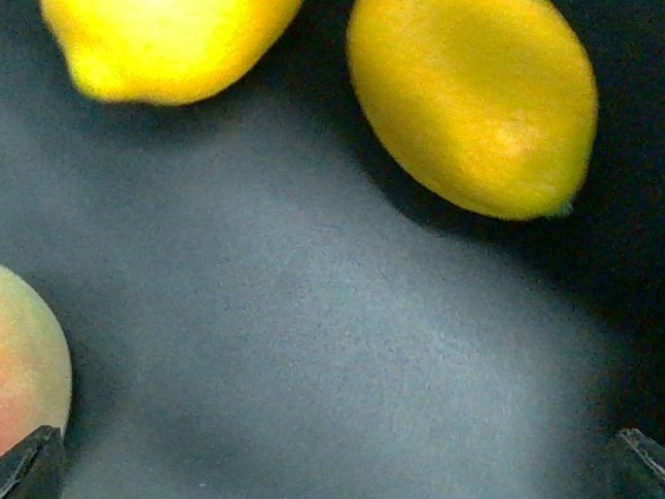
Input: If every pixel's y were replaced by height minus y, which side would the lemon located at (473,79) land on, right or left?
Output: right
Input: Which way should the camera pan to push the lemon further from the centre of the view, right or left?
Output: left
